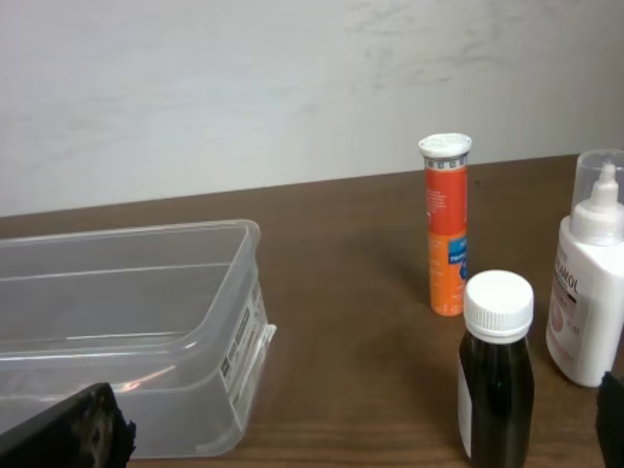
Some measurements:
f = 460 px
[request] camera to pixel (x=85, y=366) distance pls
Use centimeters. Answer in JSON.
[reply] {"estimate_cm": 24.1}
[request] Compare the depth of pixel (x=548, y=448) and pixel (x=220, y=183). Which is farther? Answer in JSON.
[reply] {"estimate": "pixel (x=220, y=183)"}
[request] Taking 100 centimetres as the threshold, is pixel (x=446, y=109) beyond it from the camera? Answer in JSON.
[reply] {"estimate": false}
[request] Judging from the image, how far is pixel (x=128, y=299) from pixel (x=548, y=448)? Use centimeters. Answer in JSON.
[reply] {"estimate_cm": 31.0}
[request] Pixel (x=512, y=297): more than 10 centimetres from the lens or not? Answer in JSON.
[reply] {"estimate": true}
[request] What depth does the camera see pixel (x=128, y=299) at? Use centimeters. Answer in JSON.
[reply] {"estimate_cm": 36.9}
